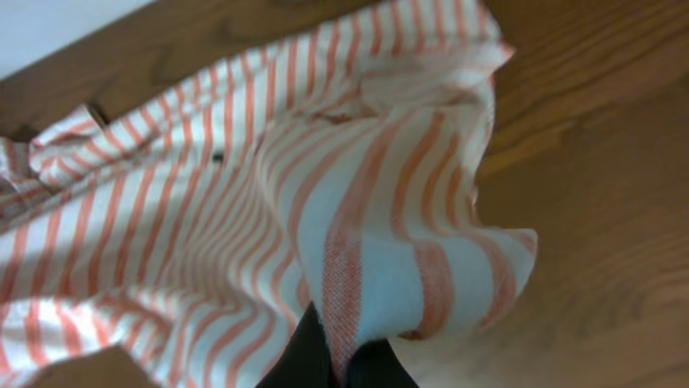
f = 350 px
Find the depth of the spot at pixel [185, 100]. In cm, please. Approximately 38.3 centimeters.
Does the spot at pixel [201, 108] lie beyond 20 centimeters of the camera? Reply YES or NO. YES.
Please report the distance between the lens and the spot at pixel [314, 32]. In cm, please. Approximately 36.8 centimeters.
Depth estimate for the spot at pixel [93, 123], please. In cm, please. Approximately 40.9 centimeters.
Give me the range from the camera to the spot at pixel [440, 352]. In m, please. Approximately 0.347 meters.
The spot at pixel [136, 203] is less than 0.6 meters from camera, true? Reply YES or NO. YES.
